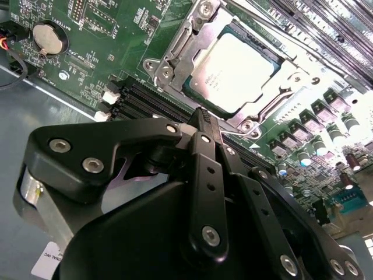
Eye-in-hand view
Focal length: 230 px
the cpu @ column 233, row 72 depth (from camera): 0.15 m
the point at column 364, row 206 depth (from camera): 0.19 m
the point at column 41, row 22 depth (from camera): 0.15 m
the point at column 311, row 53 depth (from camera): 0.14 m
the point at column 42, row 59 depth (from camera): 0.17 m
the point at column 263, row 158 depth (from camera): 0.20 m
